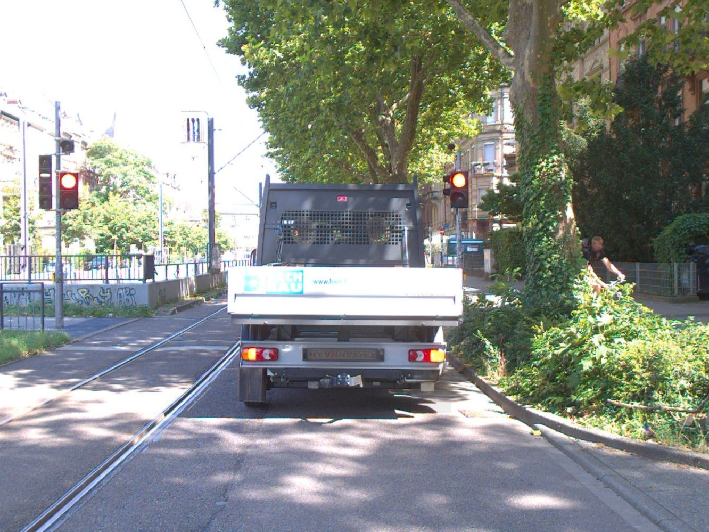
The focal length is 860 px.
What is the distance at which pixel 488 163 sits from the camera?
79999 mm

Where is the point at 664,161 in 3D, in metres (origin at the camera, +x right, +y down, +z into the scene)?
(9.83, -3.18, 27.45)

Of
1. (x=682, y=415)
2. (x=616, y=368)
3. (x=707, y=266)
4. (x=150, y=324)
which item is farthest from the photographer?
(x=707, y=266)

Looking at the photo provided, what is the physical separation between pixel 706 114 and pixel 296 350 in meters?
24.7

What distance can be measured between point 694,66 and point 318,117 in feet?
58.7

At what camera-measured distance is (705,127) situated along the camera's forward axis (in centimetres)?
2928

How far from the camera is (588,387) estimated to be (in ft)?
26.2

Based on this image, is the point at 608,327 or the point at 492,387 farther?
the point at 492,387

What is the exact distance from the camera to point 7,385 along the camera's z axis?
1018 cm

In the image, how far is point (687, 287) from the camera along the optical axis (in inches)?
932

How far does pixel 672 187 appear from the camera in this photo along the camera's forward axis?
1031 inches

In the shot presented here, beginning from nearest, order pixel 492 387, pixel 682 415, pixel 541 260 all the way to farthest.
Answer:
pixel 682 415
pixel 492 387
pixel 541 260

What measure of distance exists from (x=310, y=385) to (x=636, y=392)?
3.23 metres

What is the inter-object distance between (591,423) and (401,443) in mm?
1627

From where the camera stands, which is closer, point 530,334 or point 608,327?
point 608,327

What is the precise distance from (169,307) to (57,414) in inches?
591

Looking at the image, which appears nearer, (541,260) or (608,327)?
(608,327)

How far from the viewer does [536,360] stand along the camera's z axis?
891 centimetres

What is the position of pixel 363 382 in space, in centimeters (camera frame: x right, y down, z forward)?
(9, 113, 881)

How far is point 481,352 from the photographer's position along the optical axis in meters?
11.9

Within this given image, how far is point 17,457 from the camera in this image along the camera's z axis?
256 inches

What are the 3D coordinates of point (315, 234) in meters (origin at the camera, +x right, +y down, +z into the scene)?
(-0.46, -0.35, 10.08)

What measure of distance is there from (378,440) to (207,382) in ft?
11.7
